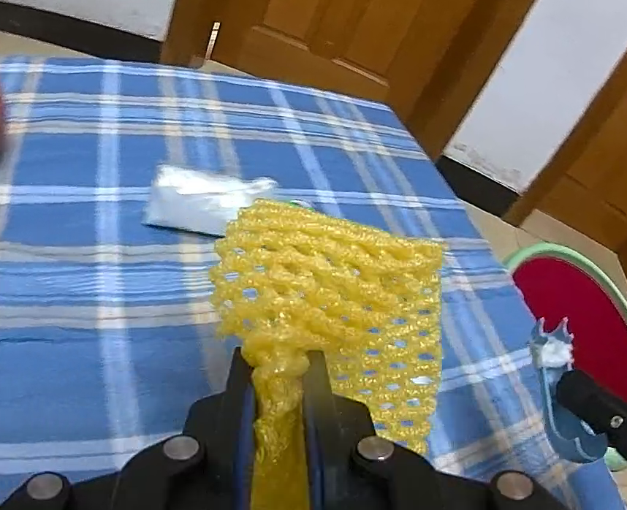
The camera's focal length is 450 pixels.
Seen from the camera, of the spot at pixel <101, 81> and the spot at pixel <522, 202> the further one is the spot at pixel <522, 202>.
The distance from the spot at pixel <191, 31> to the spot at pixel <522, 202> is 50.5 inches.
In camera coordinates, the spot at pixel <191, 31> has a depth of 49.5 inches.
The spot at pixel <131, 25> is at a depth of 49.2 inches.
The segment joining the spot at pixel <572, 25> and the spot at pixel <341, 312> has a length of 55.2 inches.
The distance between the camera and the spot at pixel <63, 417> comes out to 6.1 inches.
